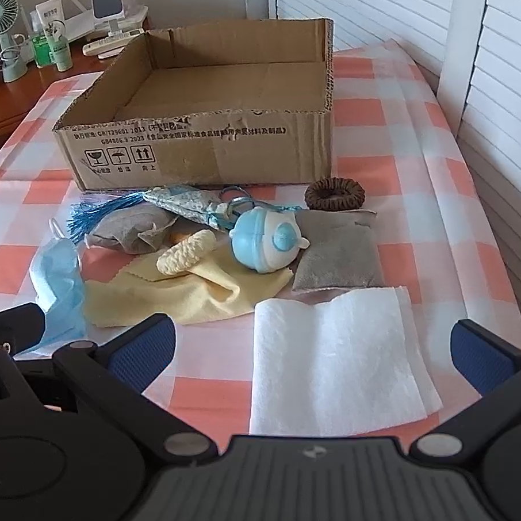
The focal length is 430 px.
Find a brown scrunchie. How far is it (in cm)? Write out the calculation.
Position in the image: (335, 194)
Edges: (305, 194), (364, 194)
Size in the image = 364 − 305 = 59 px
Physical size ≈ 5.0 cm
Depth = focal length × physical size ÷ size in the image = 430 × 5.0 ÷ 59 = 36.4 cm
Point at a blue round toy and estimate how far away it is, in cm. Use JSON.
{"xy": [266, 238], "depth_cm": 29.3}
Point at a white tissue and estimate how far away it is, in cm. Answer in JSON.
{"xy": [335, 368], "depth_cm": 25.3}
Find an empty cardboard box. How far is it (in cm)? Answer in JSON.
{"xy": [214, 138], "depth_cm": 34.4}
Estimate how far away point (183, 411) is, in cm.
24.2
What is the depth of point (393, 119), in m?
0.46
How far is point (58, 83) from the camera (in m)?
0.57
